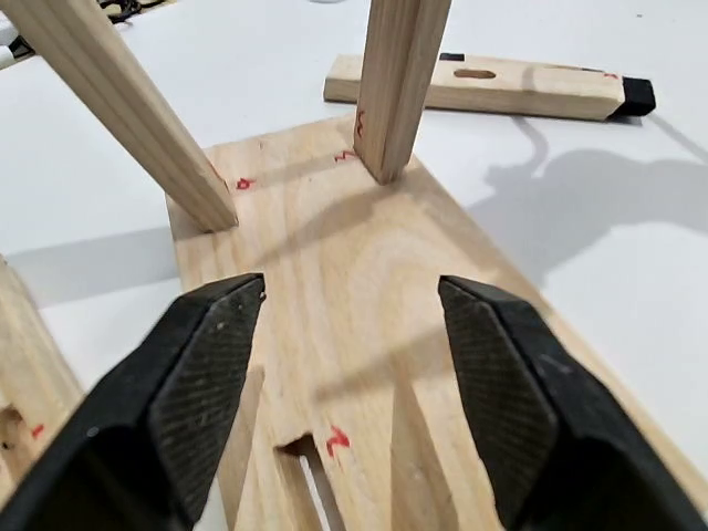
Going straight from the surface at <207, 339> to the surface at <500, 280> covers 13.2 cm.
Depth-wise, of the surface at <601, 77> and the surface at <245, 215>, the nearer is the surface at <245, 215>.
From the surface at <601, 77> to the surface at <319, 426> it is 29.9 cm.
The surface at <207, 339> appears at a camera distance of 6.6 cm.
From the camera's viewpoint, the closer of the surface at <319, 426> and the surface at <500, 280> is the surface at <319, 426>.
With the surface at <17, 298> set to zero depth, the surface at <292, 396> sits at -2.6 cm.
